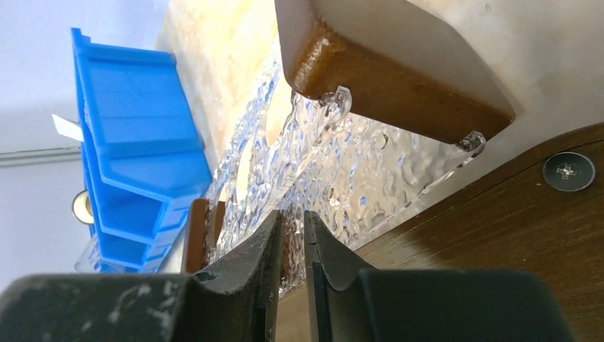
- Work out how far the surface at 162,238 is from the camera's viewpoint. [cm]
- Somewhere near 43.6 centimeters.
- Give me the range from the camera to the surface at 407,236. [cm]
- Approximately 13.6 centimeters.
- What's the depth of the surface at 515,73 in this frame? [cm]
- 11.7 centimeters from the camera.
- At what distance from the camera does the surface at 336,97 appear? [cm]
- Maybe 9.2 centimeters.
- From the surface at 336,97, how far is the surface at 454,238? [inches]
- They're about 2.9 inches apart.
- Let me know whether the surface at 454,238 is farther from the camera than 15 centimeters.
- No
